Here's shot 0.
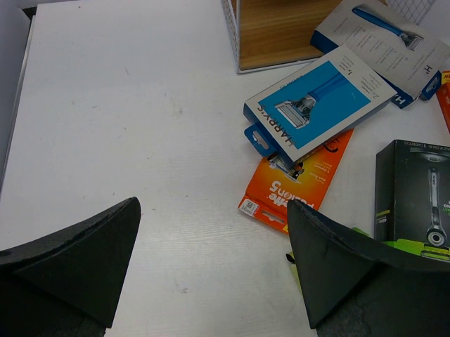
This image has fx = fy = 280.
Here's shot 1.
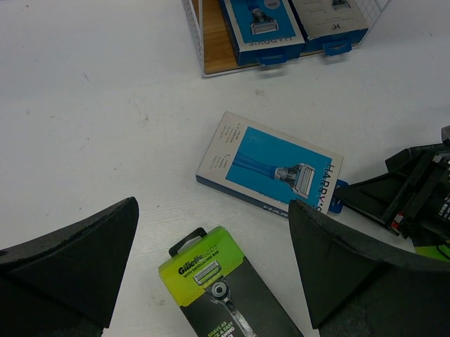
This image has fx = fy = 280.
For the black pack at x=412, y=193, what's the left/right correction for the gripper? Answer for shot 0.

Right: 240 mm.

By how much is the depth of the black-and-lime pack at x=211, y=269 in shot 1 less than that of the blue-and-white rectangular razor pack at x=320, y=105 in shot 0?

55 mm.

